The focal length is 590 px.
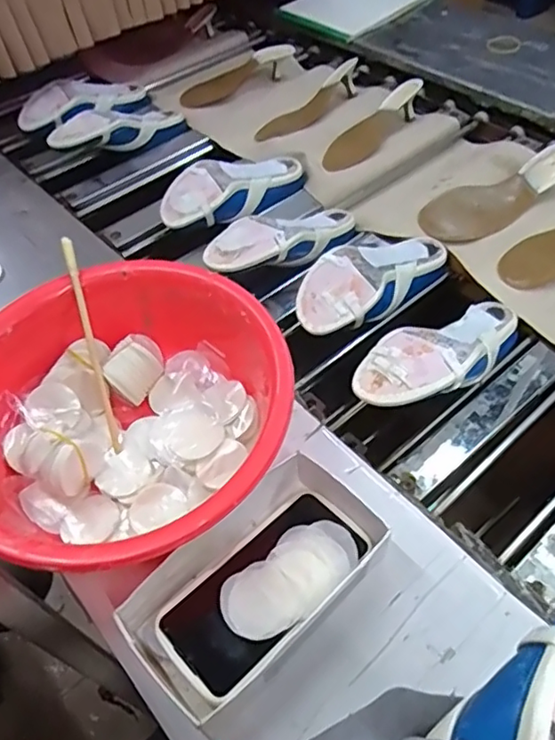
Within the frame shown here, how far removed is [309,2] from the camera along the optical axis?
1.23 m

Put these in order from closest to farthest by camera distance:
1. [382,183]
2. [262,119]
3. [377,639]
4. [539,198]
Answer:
[377,639]
[539,198]
[382,183]
[262,119]

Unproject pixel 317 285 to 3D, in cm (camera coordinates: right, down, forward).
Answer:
(4.4, -9.4, 65.6)

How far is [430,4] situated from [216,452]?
3.541 feet

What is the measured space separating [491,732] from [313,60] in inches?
48.07

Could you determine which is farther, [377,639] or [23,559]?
[377,639]

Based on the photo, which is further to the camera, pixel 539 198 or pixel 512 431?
pixel 539 198

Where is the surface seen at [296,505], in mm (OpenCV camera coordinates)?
(16, 114, 492)

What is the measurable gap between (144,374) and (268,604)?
0.811ft

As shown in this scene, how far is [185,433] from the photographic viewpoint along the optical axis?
0.54 m

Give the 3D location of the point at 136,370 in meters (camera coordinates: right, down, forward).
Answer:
(-0.135, 0.000, 0.560)

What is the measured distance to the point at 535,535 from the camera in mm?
517

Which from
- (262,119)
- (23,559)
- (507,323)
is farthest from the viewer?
(262,119)

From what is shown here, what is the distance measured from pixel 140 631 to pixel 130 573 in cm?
5.0

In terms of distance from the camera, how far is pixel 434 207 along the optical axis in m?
0.79

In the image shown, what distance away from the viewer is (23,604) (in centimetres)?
50.9

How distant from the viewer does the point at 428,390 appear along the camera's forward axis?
53.9 cm

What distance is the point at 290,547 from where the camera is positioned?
456 mm

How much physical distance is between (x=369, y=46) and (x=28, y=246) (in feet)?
2.45

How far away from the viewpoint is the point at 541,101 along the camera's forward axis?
91.7 cm

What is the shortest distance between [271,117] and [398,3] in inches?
19.04

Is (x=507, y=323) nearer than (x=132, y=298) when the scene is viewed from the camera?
No

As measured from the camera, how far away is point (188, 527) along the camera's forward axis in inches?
15.56
